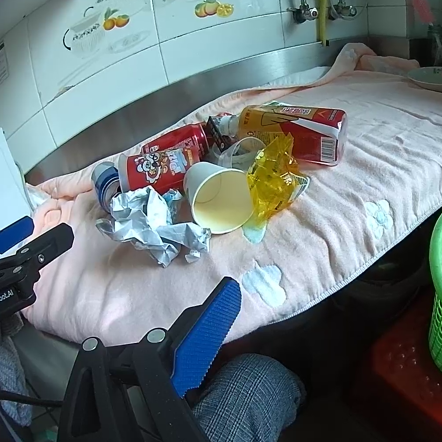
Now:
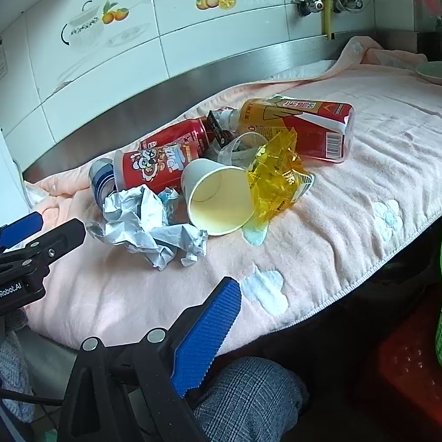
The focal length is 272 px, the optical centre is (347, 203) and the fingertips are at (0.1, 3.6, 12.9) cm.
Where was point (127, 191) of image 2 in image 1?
[134, 191]
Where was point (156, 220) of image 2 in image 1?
[161, 219]
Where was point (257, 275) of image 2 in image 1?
[257, 270]
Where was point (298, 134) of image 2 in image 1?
[294, 139]
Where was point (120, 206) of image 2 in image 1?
[127, 205]
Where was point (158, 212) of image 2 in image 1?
[162, 212]
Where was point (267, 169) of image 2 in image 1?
[266, 171]
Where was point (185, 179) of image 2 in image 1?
[188, 181]
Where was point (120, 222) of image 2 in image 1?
[129, 219]
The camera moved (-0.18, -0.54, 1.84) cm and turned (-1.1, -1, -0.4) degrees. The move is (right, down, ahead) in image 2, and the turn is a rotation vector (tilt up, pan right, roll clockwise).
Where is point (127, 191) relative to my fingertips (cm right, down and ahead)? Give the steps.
In image 1: (134, 191)
Lens distortion: too large to triangulate
Estimated depth ~ 19.3 cm
Right of the camera ~ -20.7 cm
Down from the camera ~ -1.1 cm
Offset = (right, down, depth) - fingertips = (-20.7, -1.1, 19.3) - (0.1, 3.6, 12.9) = (-20.8, -4.7, 6.4) cm
Between the fingers? no
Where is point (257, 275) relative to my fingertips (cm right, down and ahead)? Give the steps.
In image 1: (257, 270)
Lens distortion: too large to triangulate
Estimated depth ~ 21.4 cm
Right of the camera ~ -7.6 cm
Down from the camera ~ 6.1 cm
Offset = (right, down, depth) - fingertips = (-7.6, 6.1, 21.4) - (0.1, 3.6, 12.9) = (-7.7, 2.5, 8.5) cm
Between the fingers? no
